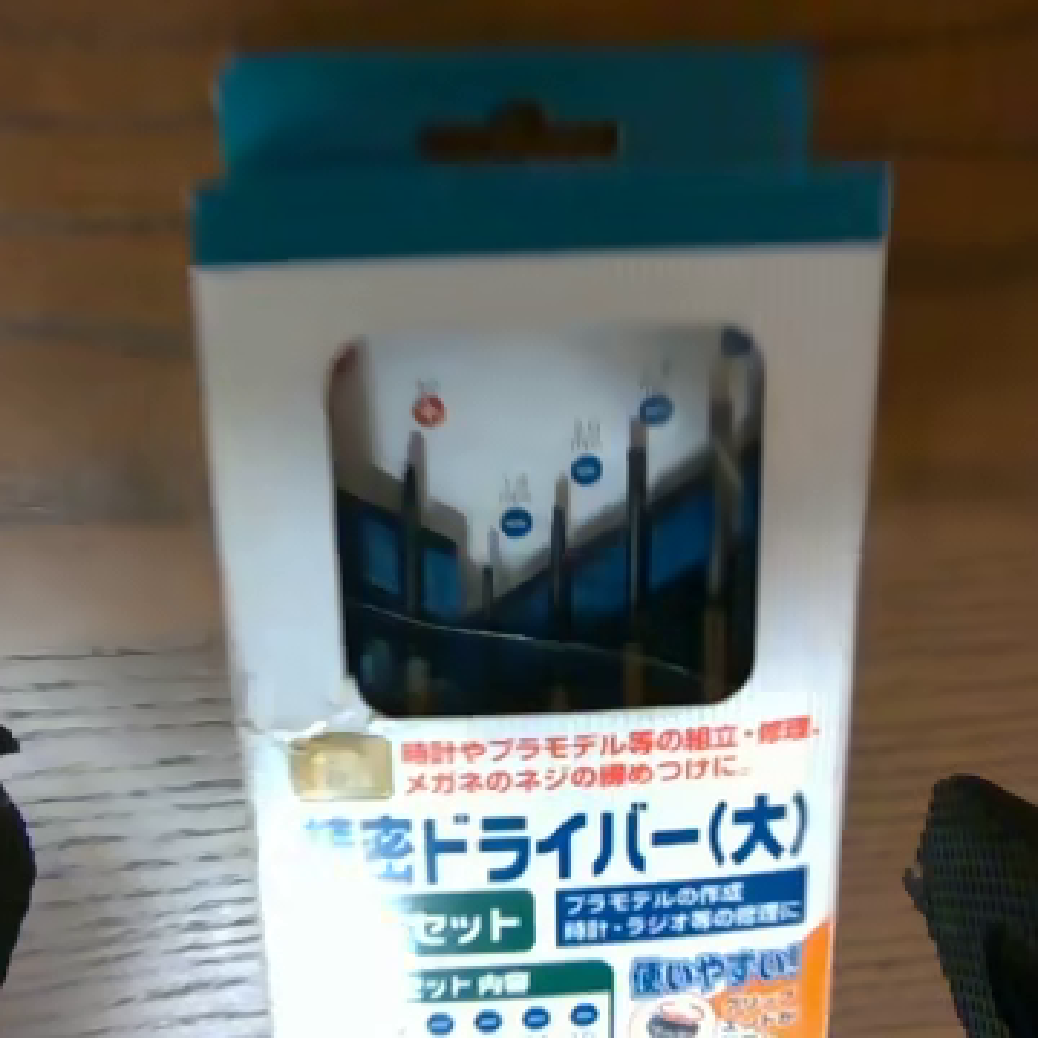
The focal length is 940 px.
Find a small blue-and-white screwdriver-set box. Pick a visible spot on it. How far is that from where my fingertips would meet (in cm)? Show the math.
Where the fingertips would meet: pixel (462, 858), depth ≈ 9.5 cm
Small blue-and-white screwdriver-set box: pixel (540, 272), depth ≈ 10.0 cm
Forward = object depth − fingertip depth = 10.0 − 9.5 = 0.5 cm
Right of the fingertips ≈ 0.8 cm
Down from the fingertips ≈ -6.1 cm
Total distance = √(forward² + right² + down²) = √(0.5² + 0.8² + (-6.1)²) = 6.2 cm
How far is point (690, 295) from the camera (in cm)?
10.2
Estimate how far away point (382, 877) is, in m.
0.116
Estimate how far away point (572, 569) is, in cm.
12.0
